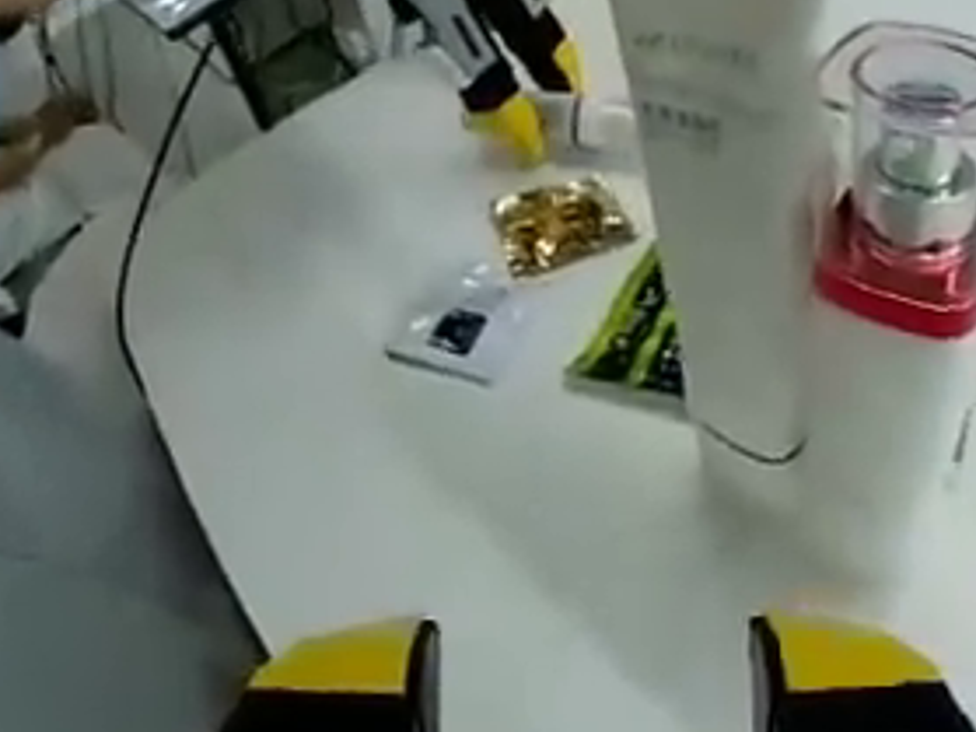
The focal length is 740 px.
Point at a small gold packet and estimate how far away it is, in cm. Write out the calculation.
Pixel: (554, 225)
Edge pixels: (503, 242), (619, 203)
Size in pixels = √((619 − 503)² + (242 − 203)²) = 122 px
Real size ≈ 6.3 cm
Depth = focal length × real size ÷ size in pixels = 740 × 6.3 ÷ 122 = 38.2 cm
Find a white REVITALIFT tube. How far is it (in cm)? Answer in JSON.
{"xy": [718, 12], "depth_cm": 13.9}
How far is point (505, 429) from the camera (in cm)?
29.4
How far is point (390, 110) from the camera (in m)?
0.53
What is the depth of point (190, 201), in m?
0.50
